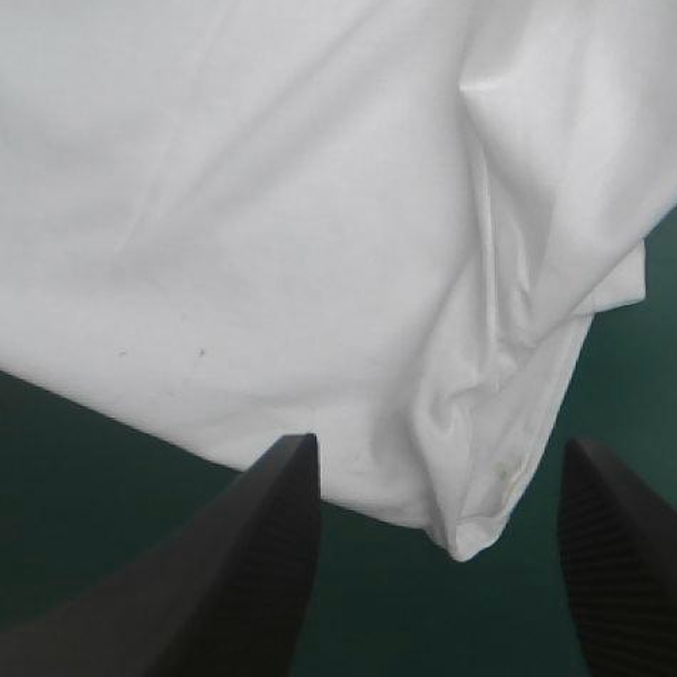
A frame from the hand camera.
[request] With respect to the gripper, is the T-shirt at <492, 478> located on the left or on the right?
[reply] right
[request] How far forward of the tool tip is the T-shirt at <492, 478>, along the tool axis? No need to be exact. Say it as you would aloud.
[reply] nine centimetres
